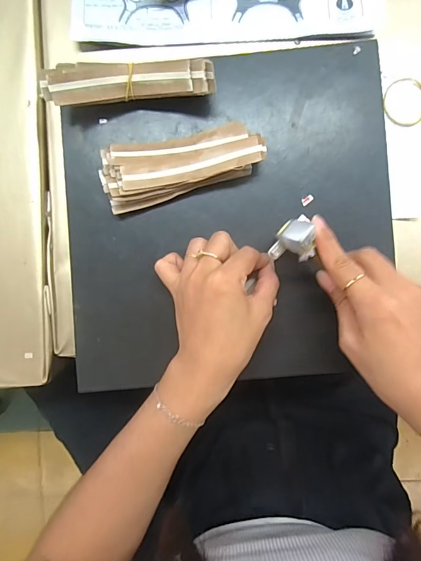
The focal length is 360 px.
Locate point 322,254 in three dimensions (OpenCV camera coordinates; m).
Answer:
(0.085, -0.020, 0.273)

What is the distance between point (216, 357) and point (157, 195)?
0.503 feet

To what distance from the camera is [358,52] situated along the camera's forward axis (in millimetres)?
321

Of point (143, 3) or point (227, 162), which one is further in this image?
point (143, 3)

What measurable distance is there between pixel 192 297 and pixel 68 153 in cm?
18.2

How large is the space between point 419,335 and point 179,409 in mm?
177

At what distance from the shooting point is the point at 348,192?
0.33 meters

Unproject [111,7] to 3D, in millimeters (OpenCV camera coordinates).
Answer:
(-99, -272, 340)

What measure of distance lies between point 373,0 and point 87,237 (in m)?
0.36

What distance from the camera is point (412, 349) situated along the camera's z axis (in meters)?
0.24

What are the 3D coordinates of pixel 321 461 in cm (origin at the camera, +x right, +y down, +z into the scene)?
(11.7, 18.9, 39.4)

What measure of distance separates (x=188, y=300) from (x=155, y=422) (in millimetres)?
98

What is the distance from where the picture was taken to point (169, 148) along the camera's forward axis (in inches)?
12.46

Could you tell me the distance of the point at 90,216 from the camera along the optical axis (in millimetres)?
333

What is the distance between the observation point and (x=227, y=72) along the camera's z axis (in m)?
0.32

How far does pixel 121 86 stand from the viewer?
30.1 centimetres

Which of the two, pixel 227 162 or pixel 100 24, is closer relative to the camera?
pixel 227 162

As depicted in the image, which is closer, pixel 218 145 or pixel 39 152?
pixel 218 145

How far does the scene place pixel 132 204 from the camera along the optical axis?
12.73 inches

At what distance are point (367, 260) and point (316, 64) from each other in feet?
0.63

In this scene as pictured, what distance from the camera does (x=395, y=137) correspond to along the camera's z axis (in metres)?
0.34
